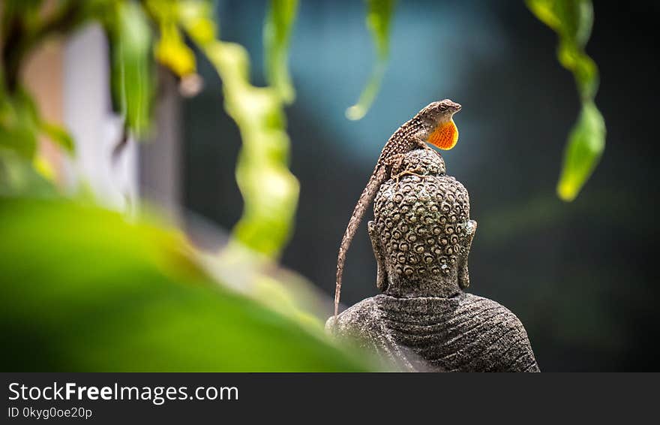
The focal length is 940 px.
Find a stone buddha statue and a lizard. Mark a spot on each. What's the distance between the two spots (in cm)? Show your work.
Stone buddha statue: at (430, 281), depth ≈ 65.4 cm
Lizard: at (393, 153), depth ≈ 66.6 cm
Offset in the image plane ≈ 9.4 cm
Depth offset = 66.6 - 65.4 = 1.2 cm
Distance = √(offset in the image plane² + depth offset²) = √(9.4² + 1.2²) = 9.5 cm
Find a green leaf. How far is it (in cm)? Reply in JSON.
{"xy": [582, 152], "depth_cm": 60.6}
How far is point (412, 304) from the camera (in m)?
0.653
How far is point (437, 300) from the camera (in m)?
0.652
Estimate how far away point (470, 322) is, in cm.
64.7
